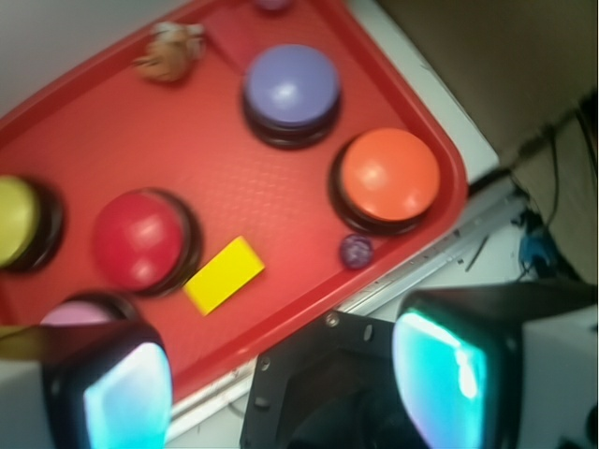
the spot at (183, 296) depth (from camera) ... 25 cm.
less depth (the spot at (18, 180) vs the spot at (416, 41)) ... The spot at (18, 180).
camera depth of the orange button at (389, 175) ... 22 cm.
